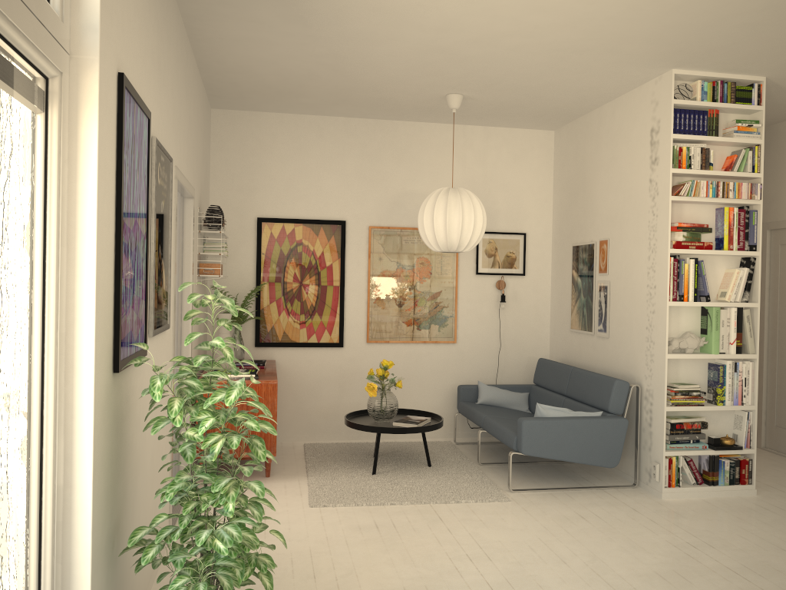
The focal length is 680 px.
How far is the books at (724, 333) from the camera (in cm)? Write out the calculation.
Endpoints: (724, 307), (724, 353)
True span ≈ 32.3 cm
Span in the image = 353 − 307 = 46 px
Distance from the camera = focal length × true span / span in the image = 680 × 32.3 / 46 = 477.5 cm
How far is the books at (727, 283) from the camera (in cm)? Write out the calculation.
Endpoints: (734, 268), (723, 301)
True span ≈ 24.2 cm
Span in the image = √((734 − 723)² + (301 − 268)²) = 35 px
Distance from the camera = focal length × true span / span in the image = 680 × 24.2 / 35 = 470.2 cm
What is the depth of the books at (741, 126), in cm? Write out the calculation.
Endpoints: (725, 127), (760, 127)
True span ≈ 24.1 cm
Span in the image = 760 − 725 = 35 px
Distance from the camera = focal length × true span / span in the image = 680 × 24.1 / 35 = 468.2 cm
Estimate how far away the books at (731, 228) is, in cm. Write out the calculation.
Endpoints: (731, 206), (731, 250)
True span ≈ 30.5 cm
Span in the image = 250 − 206 = 44 px
Distance from the camera = focal length × true span / span in the image = 680 × 30.5 / 44 = 471.4 cm
